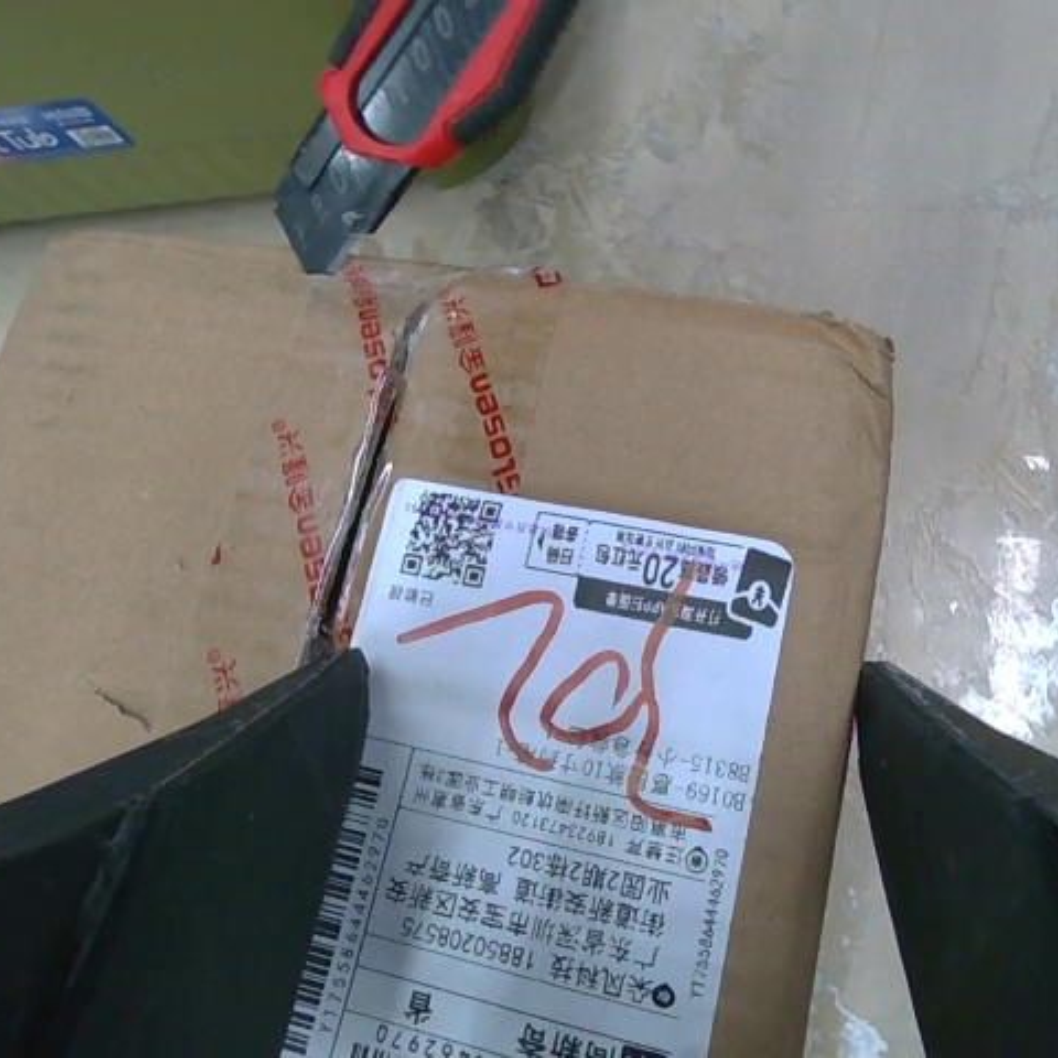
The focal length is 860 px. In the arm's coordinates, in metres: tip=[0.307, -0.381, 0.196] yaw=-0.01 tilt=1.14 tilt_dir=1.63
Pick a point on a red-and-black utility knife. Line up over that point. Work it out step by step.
Red-and-black utility knife: pixel (428, 78)
Going straight down, the gripper lands at: (608, 677)
Offset right in the picture ≈ -0.030 m
Offset up in the picture ≈ 0.109 m
Picture right, in the arm's axes = (cos(yaw), sin(yaw)) = (cos(-0.01), sin(-0.01)) = (1.000, -0.010)
Picture up, in the arm's axes = (-sin(yaw), cos(yaw)) = (0.010, 1.000)
Move = offset right × picture right + offset up × picture up = -0.030 × (1.000, -0.010) + 0.109 × (0.010, 1.000) = (-0.029, 0.109) m
Goal = tip + move = (0.307, -0.381) + (-0.029, 0.109) = (0.278, -0.272) m
Length of the move = √((-0.029)² + 0.109²) = 0.113 m
Lined up before moving (within 0.02 m)? 0.113 ≥ 0.02, so no
